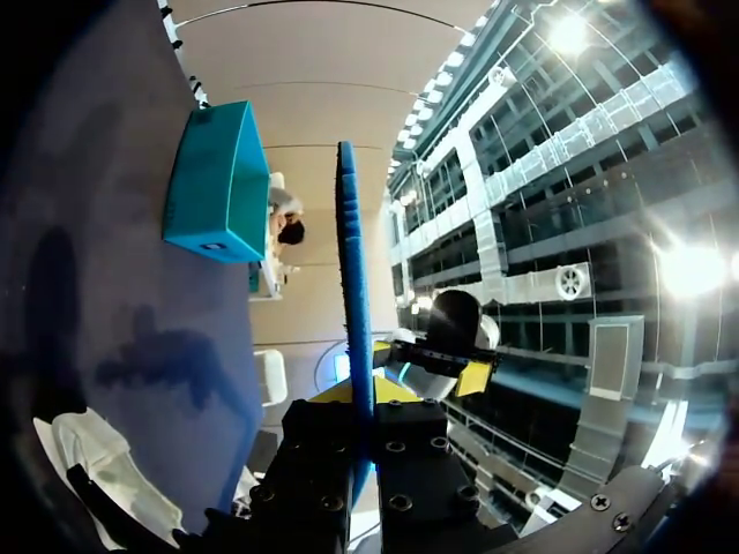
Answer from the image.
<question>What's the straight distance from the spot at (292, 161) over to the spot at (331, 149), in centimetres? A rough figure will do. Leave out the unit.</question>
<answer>42</answer>
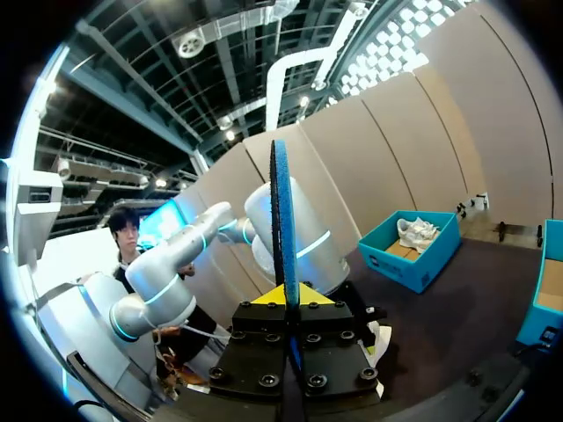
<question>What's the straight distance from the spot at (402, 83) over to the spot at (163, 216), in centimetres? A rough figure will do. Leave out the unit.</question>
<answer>307</answer>
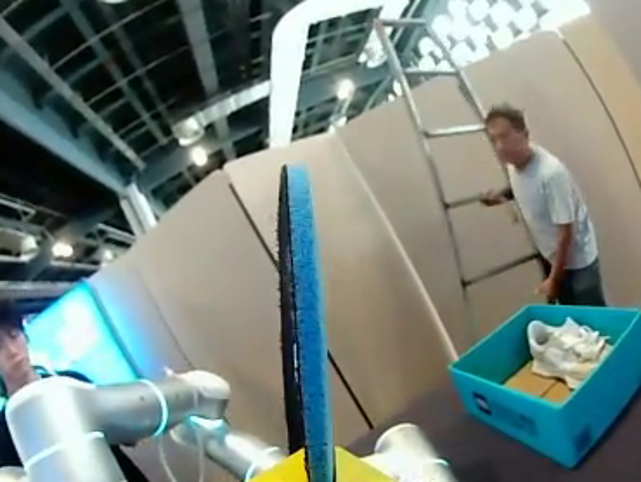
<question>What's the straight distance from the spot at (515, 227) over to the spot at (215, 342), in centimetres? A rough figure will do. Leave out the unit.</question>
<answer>183</answer>
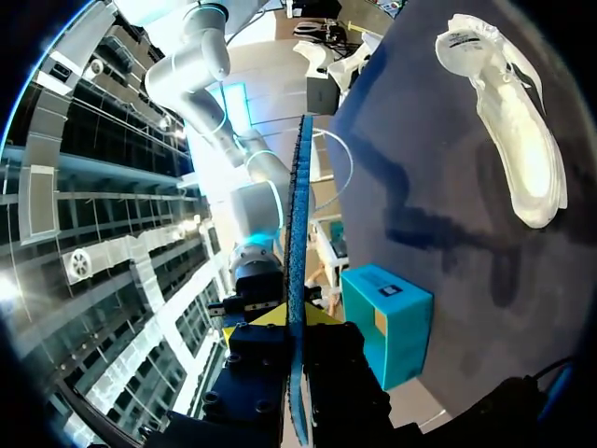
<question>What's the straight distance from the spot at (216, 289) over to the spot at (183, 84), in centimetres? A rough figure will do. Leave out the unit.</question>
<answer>721</answer>
